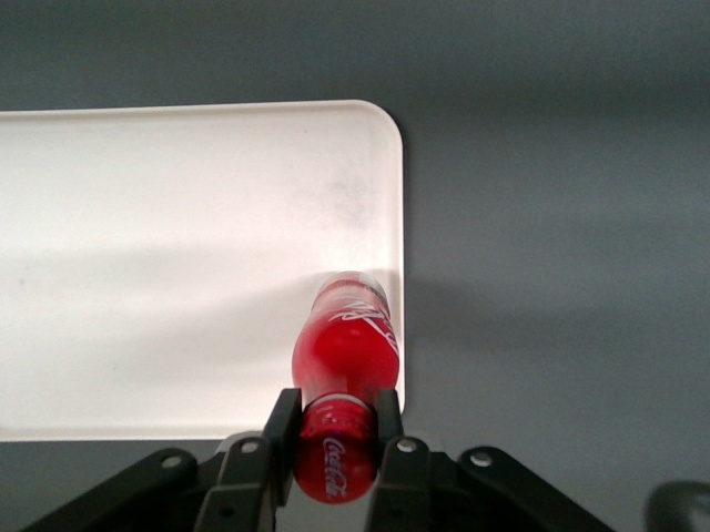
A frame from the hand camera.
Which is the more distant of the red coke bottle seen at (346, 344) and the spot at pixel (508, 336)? the spot at pixel (508, 336)
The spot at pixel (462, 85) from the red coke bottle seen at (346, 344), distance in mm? 225mm
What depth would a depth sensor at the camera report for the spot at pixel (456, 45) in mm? 306mm
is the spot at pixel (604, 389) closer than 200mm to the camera no
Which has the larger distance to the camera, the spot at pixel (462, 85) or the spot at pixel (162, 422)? the spot at pixel (162, 422)
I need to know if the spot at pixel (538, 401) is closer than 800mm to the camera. yes
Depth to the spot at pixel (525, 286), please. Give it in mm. 340mm
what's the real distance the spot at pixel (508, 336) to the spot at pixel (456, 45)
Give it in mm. 226mm
